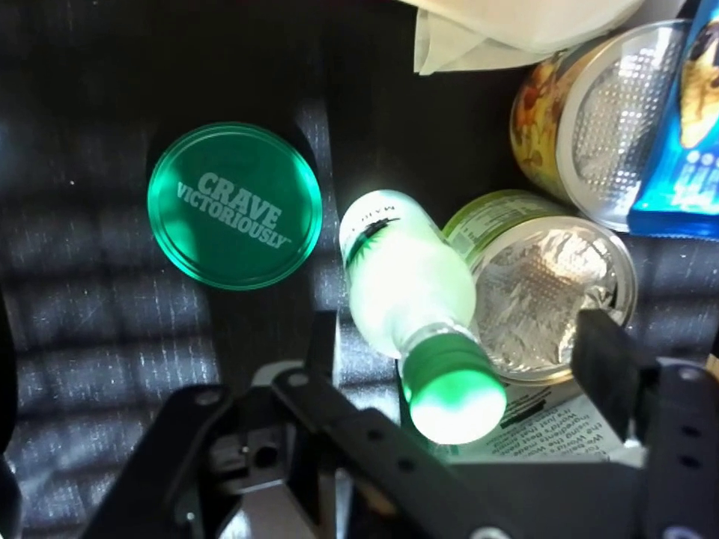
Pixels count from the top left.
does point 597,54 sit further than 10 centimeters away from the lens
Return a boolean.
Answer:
true
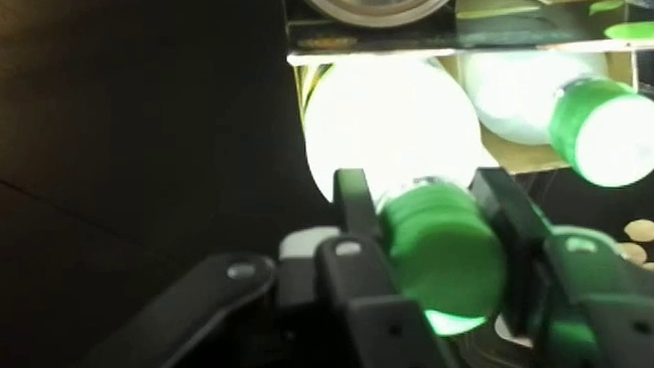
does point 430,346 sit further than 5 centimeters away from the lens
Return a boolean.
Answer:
true
